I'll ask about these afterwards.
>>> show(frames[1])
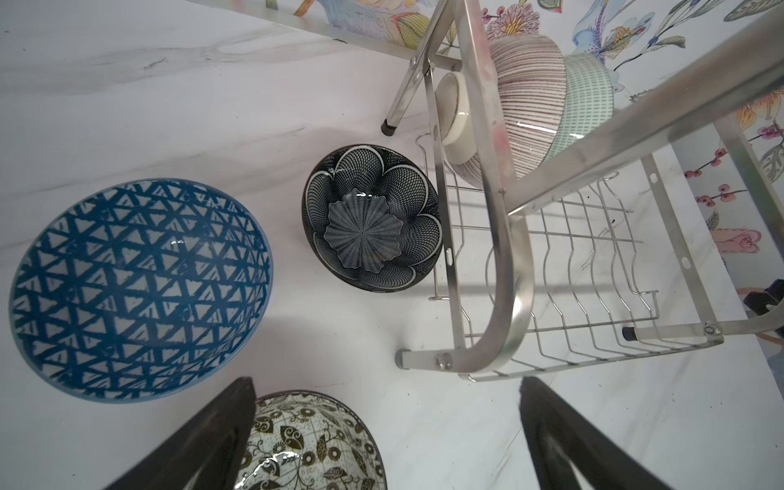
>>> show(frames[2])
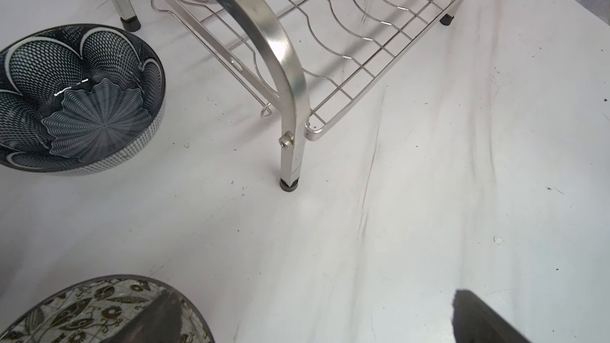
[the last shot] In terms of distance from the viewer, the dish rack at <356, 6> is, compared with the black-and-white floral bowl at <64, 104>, farther.
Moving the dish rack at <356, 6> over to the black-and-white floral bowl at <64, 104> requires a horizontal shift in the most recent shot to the left.
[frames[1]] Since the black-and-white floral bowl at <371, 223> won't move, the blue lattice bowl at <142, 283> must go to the right in the image to meet it.
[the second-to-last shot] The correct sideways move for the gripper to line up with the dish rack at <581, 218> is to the right.
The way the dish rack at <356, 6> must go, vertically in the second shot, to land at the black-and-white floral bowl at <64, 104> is down.
